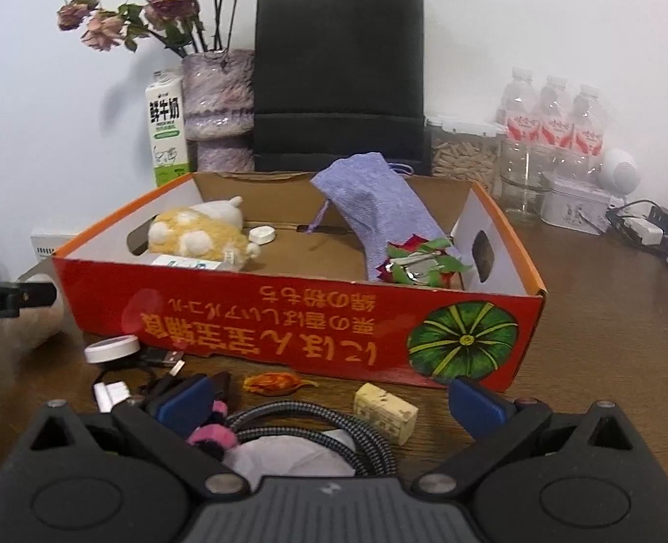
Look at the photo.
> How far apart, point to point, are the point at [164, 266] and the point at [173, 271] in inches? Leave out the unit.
0.3
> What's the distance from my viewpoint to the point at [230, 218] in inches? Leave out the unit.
14.2
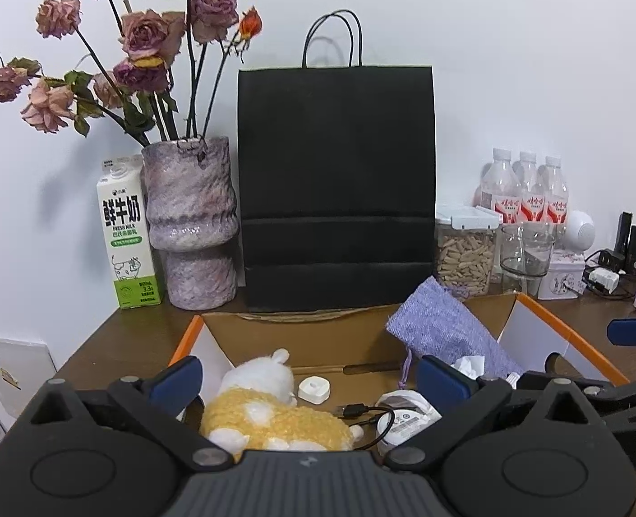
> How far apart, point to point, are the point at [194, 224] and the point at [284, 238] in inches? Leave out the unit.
4.7
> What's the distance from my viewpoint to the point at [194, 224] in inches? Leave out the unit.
16.4
